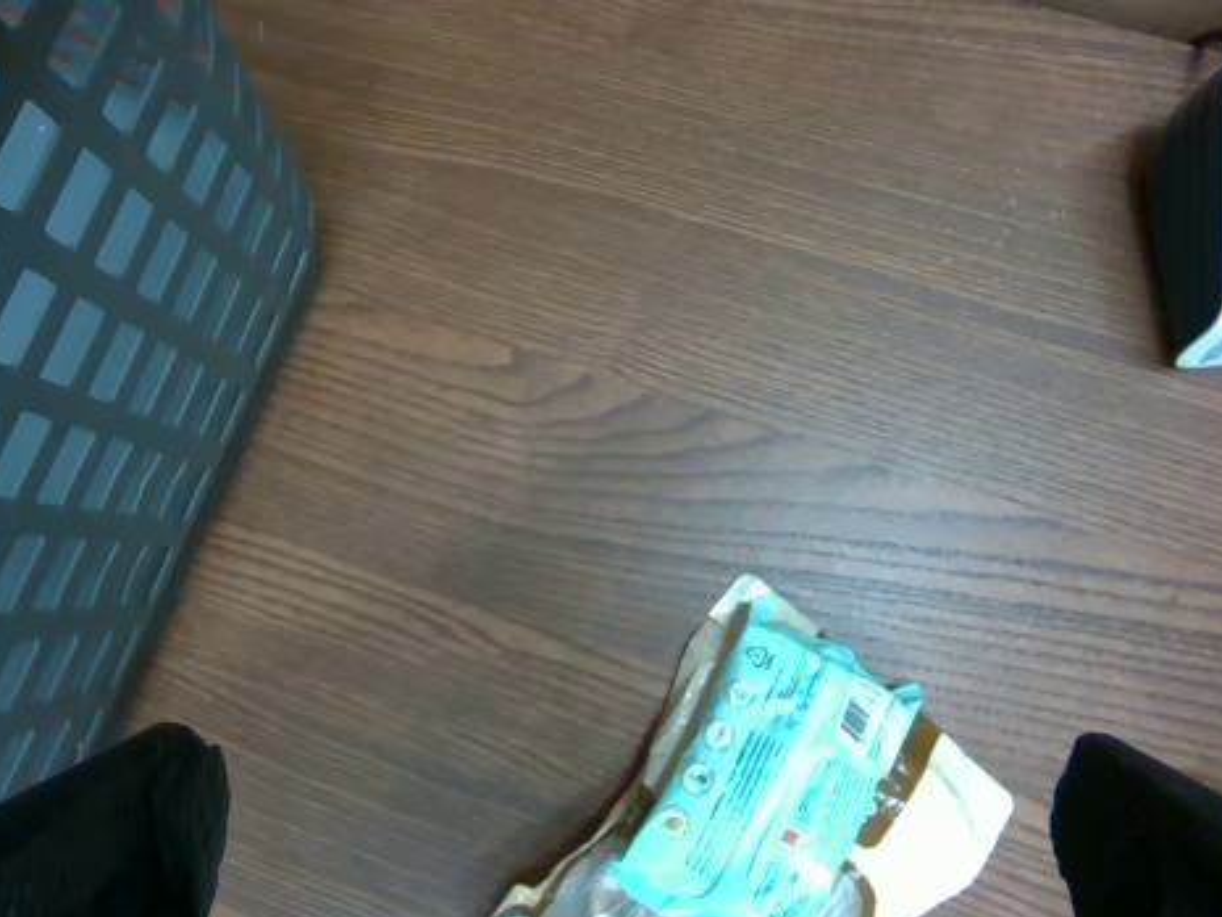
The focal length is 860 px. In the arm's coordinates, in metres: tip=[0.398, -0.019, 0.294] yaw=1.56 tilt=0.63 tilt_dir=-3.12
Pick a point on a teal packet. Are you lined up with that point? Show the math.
Teal packet: pixel (739, 849)
Spot straight below the gripper: (630, 663)
Offset right in the picture ≈ 0.044 m
Offset up in the picture ≈ -0.068 m
Picture right, in the arm's axes = (cos(yaw), sin(yaw)) = (cos(1.56), sin(1.56)) = (0.011, 1.000)
Picture up, in the arm's axes = (-sin(yaw), cos(yaw)) = (-1.000, 0.011)
Move = offset right × picture right + offset up × picture up = 0.044 × (0.011, 1.000) + (-0.068) × (-1.000, 0.011) = (0.068, 0.043) m
Goal = tip + move = (0.398, -0.019) + (0.068, 0.043) = (0.466, 0.024) m
Distance to move = √(0.068² + 0.043²) = 0.080 m
Lined up (within 0.02 m)? 0.080 ≥ 0.02, so no
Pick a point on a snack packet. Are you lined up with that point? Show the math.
Snack packet: pixel (810, 815)
Spot straight below the gripper: (630, 663)
Offset right in the picture ≈ 0.072 m
Offset up in the picture ≈ -0.055 m
Picture right, in the arm's axes = (cos(yaw), sin(yaw)) = (cos(1.56), sin(1.56)) = (0.011, 1.000)
Picture up, in the arm's axes = (-sin(yaw), cos(yaw)) = (-1.000, 0.011)
Move = offset right × picture right + offset up × picture up = 0.072 × (0.011, 1.000) + (-0.055) × (-1.000, 0.011) = (0.056, 0.071) m
Goal = tip + move = (0.398, -0.019) + (0.056, 0.071) = (0.454, 0.052) m
Distance to move = √(0.056² + 0.071²) = 0.090 m
Lined up (within 0.02 m)? 0.090 ≥ 0.02, so no
